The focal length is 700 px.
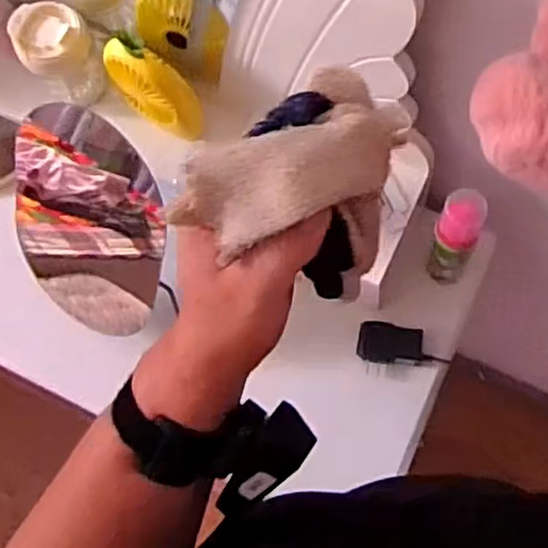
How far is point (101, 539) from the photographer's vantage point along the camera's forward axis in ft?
1.250

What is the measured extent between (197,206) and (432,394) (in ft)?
1.749

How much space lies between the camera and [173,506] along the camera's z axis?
399mm

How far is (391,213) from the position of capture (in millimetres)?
689

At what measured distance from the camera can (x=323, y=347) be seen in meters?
0.768

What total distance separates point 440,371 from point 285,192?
534mm

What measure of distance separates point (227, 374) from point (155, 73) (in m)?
0.411

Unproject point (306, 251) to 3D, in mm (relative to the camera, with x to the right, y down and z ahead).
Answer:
(14, -10, 294)

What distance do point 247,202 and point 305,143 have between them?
33 millimetres

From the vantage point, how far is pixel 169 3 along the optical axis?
27.99 inches

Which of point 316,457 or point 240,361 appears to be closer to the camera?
point 240,361

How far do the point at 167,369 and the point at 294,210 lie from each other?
125 millimetres

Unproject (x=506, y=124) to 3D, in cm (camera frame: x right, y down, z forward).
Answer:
(13.6, -8.7, 39.9)

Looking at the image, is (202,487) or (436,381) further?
(436,381)

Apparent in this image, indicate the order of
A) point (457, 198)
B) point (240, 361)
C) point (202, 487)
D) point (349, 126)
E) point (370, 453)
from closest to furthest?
point (349, 126)
point (240, 361)
point (202, 487)
point (457, 198)
point (370, 453)

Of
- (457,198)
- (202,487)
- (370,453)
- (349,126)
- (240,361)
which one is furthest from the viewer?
(370,453)

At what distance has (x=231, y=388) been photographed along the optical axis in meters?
0.359

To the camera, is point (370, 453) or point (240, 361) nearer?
point (240, 361)

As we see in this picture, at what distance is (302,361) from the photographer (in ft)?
2.508

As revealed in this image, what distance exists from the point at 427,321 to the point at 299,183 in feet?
1.713

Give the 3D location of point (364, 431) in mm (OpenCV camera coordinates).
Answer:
(97, 166, 756)

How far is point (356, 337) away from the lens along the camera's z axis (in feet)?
2.518

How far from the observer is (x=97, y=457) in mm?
379
